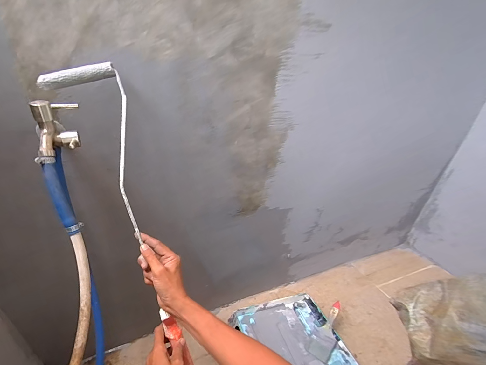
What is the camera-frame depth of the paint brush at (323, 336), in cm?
80.9
